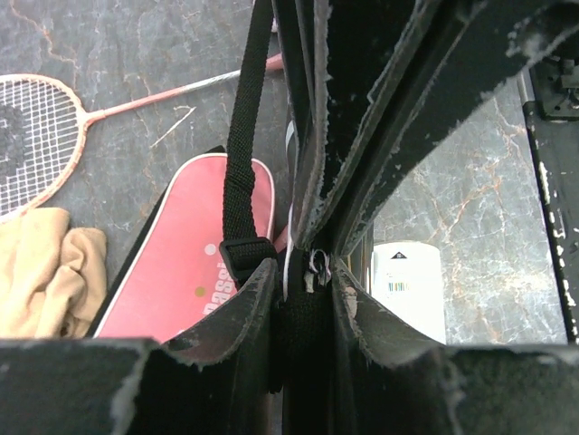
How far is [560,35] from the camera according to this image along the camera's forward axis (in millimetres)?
56

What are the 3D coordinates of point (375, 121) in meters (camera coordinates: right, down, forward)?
(0.017, -0.018, 0.075)

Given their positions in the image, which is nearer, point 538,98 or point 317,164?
point 317,164

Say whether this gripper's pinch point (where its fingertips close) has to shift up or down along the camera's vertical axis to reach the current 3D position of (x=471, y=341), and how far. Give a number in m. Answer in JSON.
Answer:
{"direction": "down", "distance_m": 0.091}

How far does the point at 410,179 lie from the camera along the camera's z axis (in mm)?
400

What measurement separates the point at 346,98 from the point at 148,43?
0.504 m

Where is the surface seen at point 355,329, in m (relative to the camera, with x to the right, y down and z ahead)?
(0.014, 0.023, 0.081)

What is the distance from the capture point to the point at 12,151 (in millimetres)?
444

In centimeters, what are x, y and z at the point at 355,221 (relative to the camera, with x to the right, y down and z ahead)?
(1.7, 0.1, 9.9)

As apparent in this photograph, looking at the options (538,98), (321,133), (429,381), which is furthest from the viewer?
(538,98)

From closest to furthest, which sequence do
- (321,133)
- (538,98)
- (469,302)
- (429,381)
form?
(429,381) → (321,133) → (469,302) → (538,98)

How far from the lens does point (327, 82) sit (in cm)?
6.8

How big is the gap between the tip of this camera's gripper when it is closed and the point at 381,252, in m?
0.175

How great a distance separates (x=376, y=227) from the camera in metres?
0.384

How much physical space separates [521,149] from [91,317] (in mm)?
459

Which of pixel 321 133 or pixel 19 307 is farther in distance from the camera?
pixel 19 307

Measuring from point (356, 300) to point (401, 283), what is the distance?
220mm

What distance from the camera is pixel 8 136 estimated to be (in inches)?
17.80

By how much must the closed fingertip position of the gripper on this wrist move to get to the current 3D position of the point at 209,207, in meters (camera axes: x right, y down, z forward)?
(-0.079, -0.028, 0.217)

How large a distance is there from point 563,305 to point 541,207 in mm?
98

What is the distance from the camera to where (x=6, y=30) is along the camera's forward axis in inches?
20.58

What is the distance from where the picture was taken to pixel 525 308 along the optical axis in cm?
34.5

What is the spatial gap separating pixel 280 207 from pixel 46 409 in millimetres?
362

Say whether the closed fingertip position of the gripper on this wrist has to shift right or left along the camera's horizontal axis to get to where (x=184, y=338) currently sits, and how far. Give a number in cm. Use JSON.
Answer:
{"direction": "left", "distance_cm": 2.5}

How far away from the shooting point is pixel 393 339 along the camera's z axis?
0.076 meters

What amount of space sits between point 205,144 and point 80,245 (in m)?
0.160

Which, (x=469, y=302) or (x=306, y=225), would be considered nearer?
(x=306, y=225)
